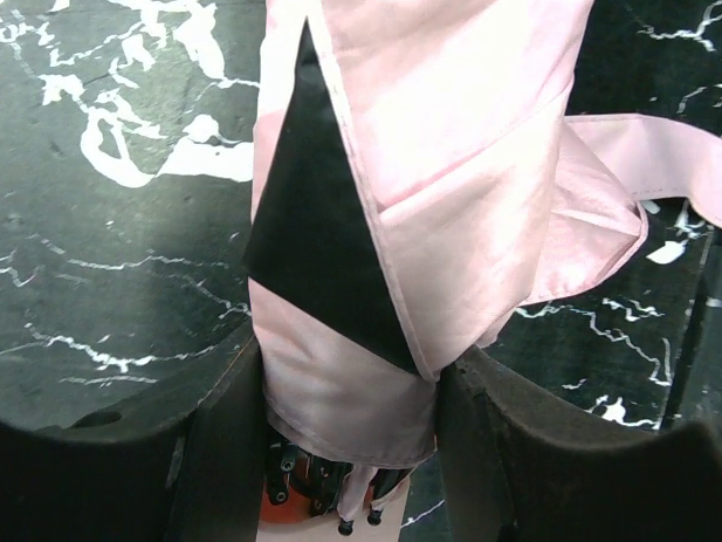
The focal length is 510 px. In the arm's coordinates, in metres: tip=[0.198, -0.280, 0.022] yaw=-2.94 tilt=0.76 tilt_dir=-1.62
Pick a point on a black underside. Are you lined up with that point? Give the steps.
Black underside: pixel (311, 260)
Going straight down, the gripper lands at: (351, 325)
Offset right in the image ≈ -0.020 m
Offset up in the image ≈ 0.030 m
Image right, in the arm's axes = (cos(yaw), sin(yaw)) = (cos(-2.94), sin(-2.94)) = (-0.980, -0.200)
Image up, in the arm's axes = (-sin(yaw), cos(yaw)) = (0.200, -0.980)
Move = offset right × image right + offset up × image up = -0.020 × (-0.980, -0.200) + 0.030 × (0.200, -0.980) = (0.026, -0.025) m
Target = tip + move = (0.198, -0.280) + (0.026, -0.025) = (0.224, -0.305) m
Distance to move = √(0.026² + (-0.025)²) = 0.036 m
Lined up (within 0.02 m)? 0.036 ≥ 0.02, so no
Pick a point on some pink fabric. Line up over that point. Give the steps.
Pink fabric: pixel (504, 185)
Going straight down, the gripper lands at: (351, 325)
Offset right in the image ≈ 0.014 m
Offset up in the image ≈ 0.041 m
Image right, in the arm's axes = (cos(yaw), sin(yaw)) = (cos(-2.94), sin(-2.94)) = (-0.980, -0.200)
Image up, in the arm's axes = (-sin(yaw), cos(yaw)) = (0.200, -0.980)
Move = offset right × image right + offset up × image up = 0.014 × (-0.980, -0.200) + 0.041 × (0.200, -0.980) = (-0.006, -0.043) m
Target = tip + move = (0.198, -0.280) + (-0.006, -0.043) = (0.192, -0.323) m
Distance to move = √((-0.006)² + (-0.043)²) = 0.043 m
Lined up before the move (within 0.02 m)? 0.043 ≥ 0.02, so no
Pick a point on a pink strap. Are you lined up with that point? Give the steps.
Pink strap: pixel (666, 158)
Going straight down, the gripper lands at: (351, 325)
Offset right in the image ≈ 0.118 m
Offset up in the image ≈ 0.051 m
Image right, in the arm's axes = (cos(yaw), sin(yaw)) = (cos(-2.94), sin(-2.94)) = (-0.980, -0.200)
Image up, in the arm's axes = (-sin(yaw), cos(yaw)) = (0.200, -0.980)
Move = offset right × image right + offset up × image up = 0.118 × (-0.980, -0.200) + 0.051 × (0.200, -0.980) = (-0.105, -0.074) m
Target = tip + move = (0.198, -0.280) + (-0.105, -0.074) = (0.093, -0.354) m
Distance to move = √((-0.105)² + (-0.074)²) = 0.128 m
Lined up (within 0.02 m)? 0.128 ≥ 0.02, so no
